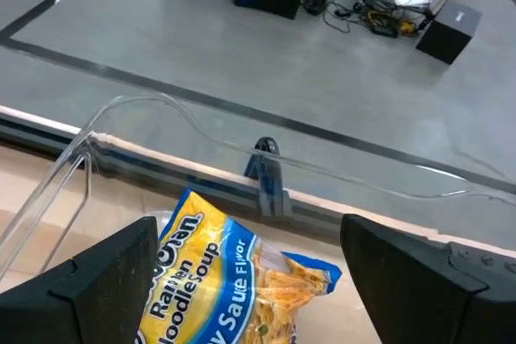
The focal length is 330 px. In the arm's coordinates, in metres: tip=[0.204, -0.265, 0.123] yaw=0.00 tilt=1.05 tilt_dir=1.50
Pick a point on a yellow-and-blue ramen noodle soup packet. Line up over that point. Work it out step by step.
Yellow-and-blue ramen noodle soup packet: at (207, 290)
Spot straight below the gripper: (227, 308)
Offset right in the picture ≈ -0.011 m
Offset up in the picture ≈ 0.010 m
Picture right, in the arm's axes = (cos(yaw), sin(yaw)) = (cos(0.00), sin(0.00)) = (1.000, 0.000)
Picture up, in the arm's axes = (-sin(yaw), cos(yaw)) = (0.000, 1.000)
Move = offset right × picture right + offset up × picture up = -0.011 × (1.000, 0.000) + 0.010 × (0.000, 1.000) = (-0.011, 0.010) m
New position = tip + move = (0.204, -0.265) + (-0.011, 0.010) = (0.193, -0.255) m
Distance to move = √((-0.011)² + 0.010²) = 0.015 m
Lined up to begin with (within 0.02 m)? 0.015 < 0.02, so yes
